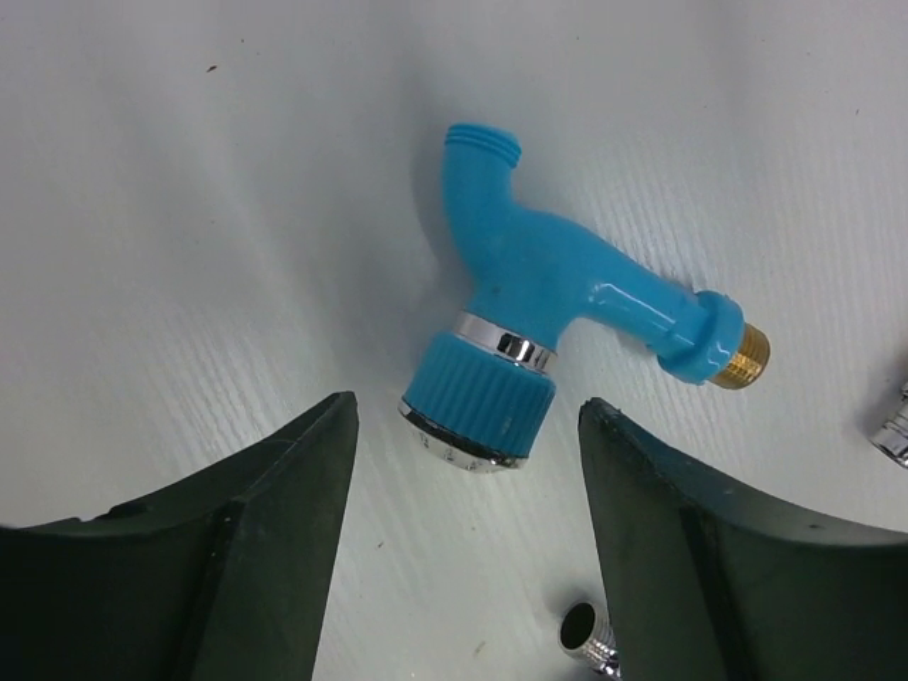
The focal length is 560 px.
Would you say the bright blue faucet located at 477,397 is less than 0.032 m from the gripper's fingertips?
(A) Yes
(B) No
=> (A) Yes
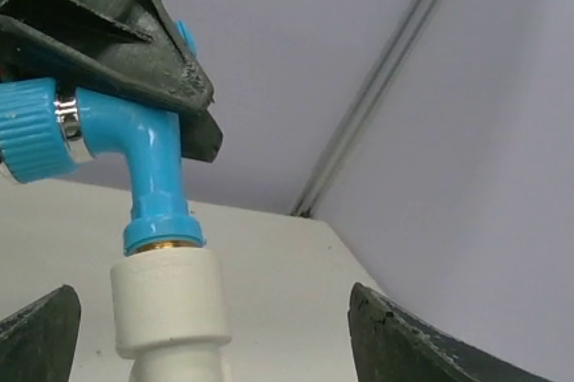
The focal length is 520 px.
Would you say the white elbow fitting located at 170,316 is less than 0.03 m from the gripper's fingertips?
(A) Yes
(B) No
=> (A) Yes
